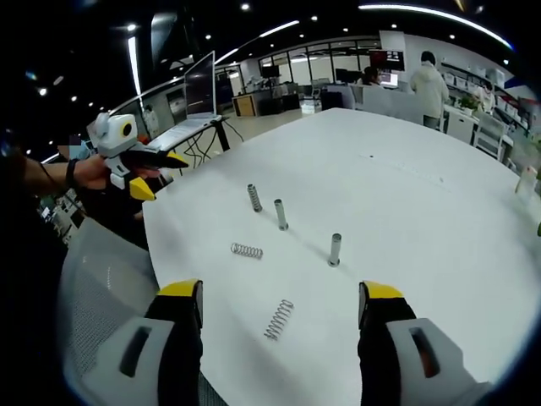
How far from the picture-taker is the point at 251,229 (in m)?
0.32

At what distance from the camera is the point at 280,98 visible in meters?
4.54

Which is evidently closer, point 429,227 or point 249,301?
point 249,301

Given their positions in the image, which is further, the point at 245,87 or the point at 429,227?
the point at 245,87

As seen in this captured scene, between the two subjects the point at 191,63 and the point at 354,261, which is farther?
the point at 191,63

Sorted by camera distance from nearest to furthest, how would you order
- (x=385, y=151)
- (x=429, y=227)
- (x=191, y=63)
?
(x=429, y=227) → (x=385, y=151) → (x=191, y=63)

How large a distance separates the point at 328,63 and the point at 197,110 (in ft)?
20.37

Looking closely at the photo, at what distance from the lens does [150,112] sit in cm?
414.0

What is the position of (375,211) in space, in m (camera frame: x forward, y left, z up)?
(0.296, -0.181, -0.008)

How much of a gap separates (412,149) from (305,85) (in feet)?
19.52

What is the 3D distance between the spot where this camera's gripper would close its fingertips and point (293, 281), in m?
0.11

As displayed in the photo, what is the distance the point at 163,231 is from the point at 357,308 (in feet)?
1.37

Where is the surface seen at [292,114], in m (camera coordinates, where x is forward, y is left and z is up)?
(4.268, -0.404, 2.432)

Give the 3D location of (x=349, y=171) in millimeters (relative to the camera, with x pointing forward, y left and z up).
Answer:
(410, -177, 88)

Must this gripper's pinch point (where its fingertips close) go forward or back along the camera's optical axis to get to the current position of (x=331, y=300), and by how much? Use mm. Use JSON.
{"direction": "forward", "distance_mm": 71}

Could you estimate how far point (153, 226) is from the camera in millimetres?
385

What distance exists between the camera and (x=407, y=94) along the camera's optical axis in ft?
2.59

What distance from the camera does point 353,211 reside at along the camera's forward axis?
308 millimetres

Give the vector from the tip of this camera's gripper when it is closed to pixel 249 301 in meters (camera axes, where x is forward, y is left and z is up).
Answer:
(0.090, 0.041, -0.066)

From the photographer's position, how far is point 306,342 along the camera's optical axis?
16.1 centimetres

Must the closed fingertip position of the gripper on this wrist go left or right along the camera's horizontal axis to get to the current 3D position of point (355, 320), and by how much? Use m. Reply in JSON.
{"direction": "right", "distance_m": 0.089}

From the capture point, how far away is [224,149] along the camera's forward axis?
79.8cm

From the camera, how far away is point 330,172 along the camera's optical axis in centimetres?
41.7

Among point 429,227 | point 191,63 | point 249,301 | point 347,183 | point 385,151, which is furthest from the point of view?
point 191,63

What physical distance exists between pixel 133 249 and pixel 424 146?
932mm

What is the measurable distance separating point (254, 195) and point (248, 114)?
213.90 inches

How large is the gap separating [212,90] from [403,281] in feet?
2.21
